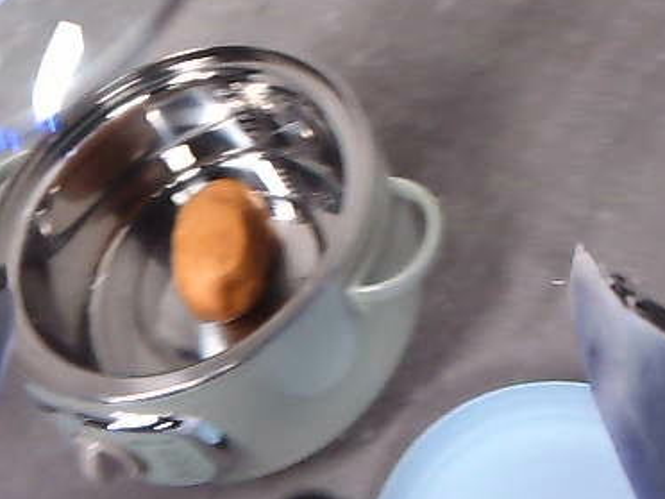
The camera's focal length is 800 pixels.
Prompt: With the least rotation, the arm should get the steamer off the edge of the image. Should the camera yaw right or left?
Response: Right.

Prompt: If you cut the picture in two and binned the half without the part of the light-blue plate at [517, 482], which half, left or right, did you bin?
Response: Left.

Prompt: Sliding the steamer straight sideways out of the frame, which way is the shorter trip, left or right?
Response: Left.

